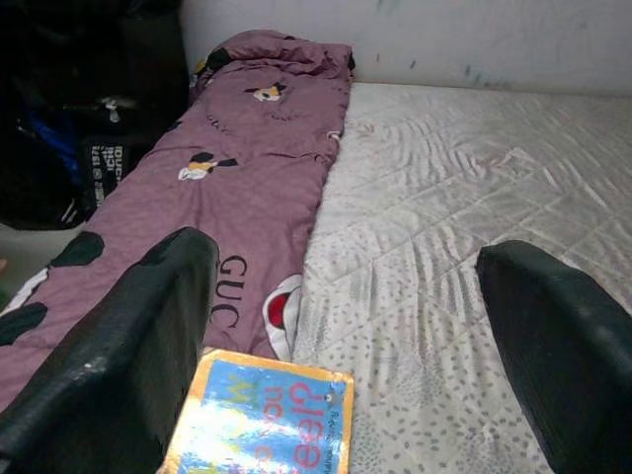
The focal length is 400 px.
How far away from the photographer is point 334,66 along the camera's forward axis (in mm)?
1289

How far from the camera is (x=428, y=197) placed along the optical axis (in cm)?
84.1

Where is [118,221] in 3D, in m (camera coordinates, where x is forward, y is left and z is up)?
(0.735, 0.359, 0.022)

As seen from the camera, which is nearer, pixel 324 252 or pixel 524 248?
pixel 524 248

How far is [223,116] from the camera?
1.08m

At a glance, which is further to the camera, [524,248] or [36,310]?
[36,310]

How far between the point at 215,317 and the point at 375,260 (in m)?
0.28

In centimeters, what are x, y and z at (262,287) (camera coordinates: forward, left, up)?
(60.0, 8.0, -8.0)

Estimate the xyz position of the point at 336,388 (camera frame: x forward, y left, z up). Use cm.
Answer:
(47.7, -2.4, -18.3)

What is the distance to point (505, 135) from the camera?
108.4cm

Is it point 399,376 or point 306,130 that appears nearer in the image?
point 399,376

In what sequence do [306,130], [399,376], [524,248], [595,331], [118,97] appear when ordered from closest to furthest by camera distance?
[595,331] → [524,248] → [399,376] → [306,130] → [118,97]

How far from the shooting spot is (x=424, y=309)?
605 mm

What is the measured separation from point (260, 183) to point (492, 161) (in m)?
0.56

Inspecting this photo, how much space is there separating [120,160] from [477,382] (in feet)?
3.55

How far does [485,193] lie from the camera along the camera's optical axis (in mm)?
856

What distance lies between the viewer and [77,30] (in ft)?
3.32

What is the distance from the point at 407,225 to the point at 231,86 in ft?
2.56

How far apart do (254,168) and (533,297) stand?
83.2 cm

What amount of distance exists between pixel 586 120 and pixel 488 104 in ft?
0.90

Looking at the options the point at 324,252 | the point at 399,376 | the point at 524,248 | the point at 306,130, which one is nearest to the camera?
the point at 524,248

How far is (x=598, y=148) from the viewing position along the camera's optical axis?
1036 millimetres

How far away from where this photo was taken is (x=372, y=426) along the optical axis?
1.538 feet
